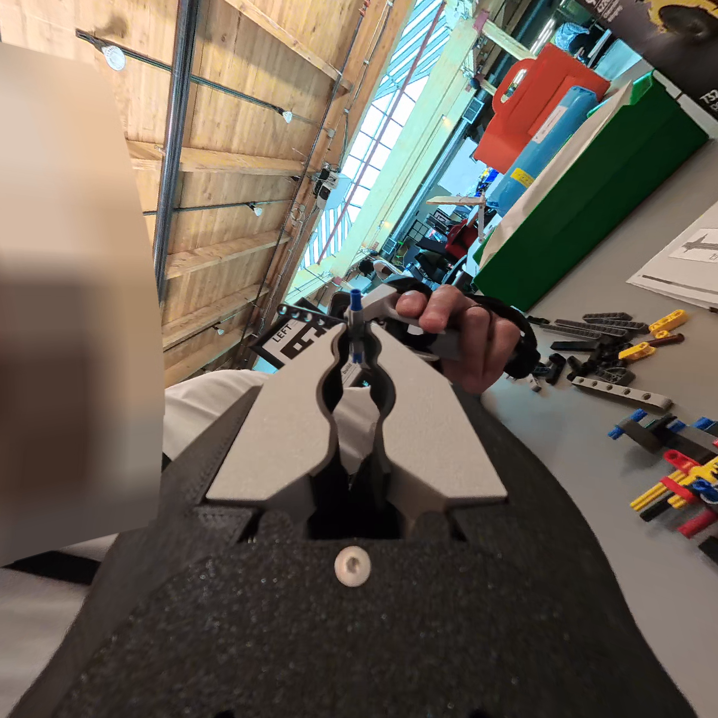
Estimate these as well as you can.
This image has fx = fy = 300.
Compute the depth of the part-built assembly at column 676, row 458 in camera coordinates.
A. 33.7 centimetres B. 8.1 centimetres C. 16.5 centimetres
C
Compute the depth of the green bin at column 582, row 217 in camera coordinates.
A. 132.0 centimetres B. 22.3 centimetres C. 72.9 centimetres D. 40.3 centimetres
D
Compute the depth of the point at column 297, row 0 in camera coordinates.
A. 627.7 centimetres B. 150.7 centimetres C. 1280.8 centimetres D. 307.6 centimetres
D
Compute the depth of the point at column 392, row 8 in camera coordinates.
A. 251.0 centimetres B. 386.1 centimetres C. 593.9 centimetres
B
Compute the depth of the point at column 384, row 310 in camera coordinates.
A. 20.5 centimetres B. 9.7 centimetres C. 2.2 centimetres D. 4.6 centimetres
A
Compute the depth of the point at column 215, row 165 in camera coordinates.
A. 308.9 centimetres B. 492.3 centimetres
A
